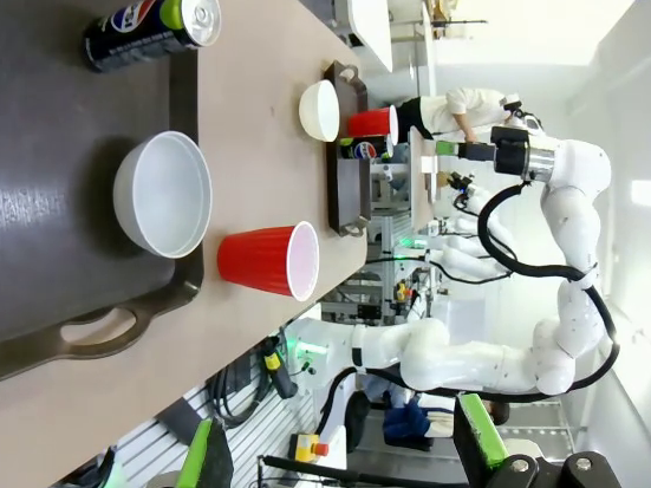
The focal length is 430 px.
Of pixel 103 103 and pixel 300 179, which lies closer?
pixel 103 103

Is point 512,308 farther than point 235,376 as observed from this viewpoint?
Yes

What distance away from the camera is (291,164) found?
739 millimetres

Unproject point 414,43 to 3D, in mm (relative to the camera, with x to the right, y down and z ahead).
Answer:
(903, -2026, 3949)

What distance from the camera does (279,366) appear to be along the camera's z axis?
932 millimetres

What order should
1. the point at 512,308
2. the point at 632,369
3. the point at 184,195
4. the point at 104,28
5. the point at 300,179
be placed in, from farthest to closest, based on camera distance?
the point at 512,308 > the point at 632,369 > the point at 300,179 > the point at 184,195 > the point at 104,28

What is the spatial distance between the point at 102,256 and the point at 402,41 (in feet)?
14.15

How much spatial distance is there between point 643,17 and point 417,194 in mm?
2752

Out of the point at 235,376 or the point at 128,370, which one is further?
the point at 235,376

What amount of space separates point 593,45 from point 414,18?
1895 millimetres

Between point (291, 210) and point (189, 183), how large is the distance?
0.35 m

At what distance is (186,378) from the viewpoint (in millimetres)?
471

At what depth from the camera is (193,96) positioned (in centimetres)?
42.5

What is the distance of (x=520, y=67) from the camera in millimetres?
3992

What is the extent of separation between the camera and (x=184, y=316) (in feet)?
1.56

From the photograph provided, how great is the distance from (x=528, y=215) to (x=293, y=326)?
3.98 metres

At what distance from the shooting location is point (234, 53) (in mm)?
546

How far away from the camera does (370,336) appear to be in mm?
1070

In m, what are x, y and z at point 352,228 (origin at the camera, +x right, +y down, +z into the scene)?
(0.065, -0.037, 1.027)

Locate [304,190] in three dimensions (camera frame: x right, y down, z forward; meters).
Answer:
(-0.040, -0.100, 0.803)

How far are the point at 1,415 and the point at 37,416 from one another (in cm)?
3.9

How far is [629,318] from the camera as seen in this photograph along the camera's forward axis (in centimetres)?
311.4

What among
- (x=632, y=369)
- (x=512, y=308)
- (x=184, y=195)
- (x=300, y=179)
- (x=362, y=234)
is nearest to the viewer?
(x=184, y=195)
